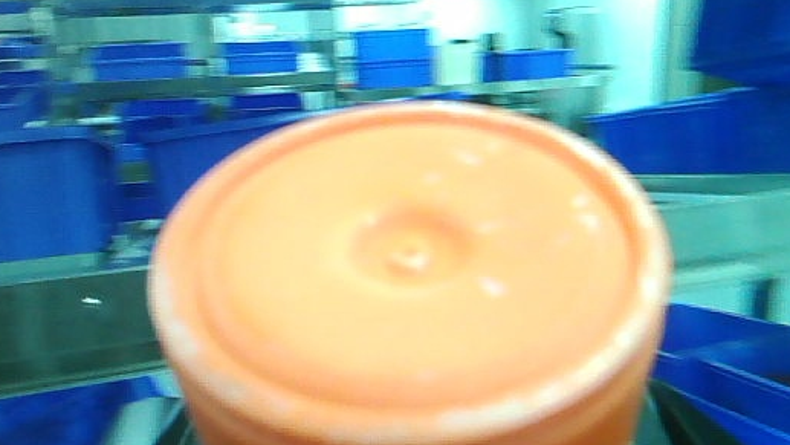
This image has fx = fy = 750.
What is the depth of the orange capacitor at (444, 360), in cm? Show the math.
Actual size ≈ 4.7 cm
Opposite edges: (168, 360), (653, 360)
Size in the image = 653 - 168 = 485 px
Depth = focal length × actual size / size in the image = 750 × 4.7 / 485 = 7.3 cm
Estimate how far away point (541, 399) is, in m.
0.066
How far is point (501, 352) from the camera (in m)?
0.069
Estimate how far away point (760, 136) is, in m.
1.286
